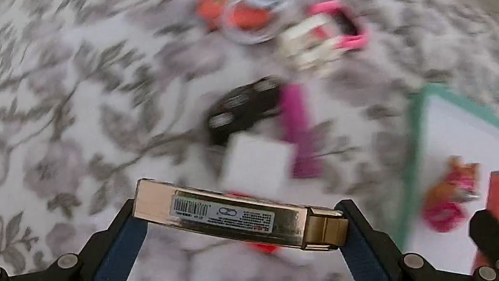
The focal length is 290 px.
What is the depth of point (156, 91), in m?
0.249
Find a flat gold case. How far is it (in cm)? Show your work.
Pixel: (239, 214)
Edge pixels: (236, 240), (243, 196)
Size in the image = √((243 − 236)² + (240 − 196)²) = 45 px
Actual size ≈ 1.6 cm
Depth = focal length × actual size ÷ size in the image = 290 × 1.6 ÷ 45 = 10.3 cm
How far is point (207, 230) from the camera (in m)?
0.098
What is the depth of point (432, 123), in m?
0.238
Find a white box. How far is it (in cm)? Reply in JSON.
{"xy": [259, 164], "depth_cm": 19.8}
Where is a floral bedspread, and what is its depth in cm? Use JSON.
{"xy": [52, 87], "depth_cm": 25.0}
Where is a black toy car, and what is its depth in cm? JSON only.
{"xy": [243, 108], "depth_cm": 21.2}
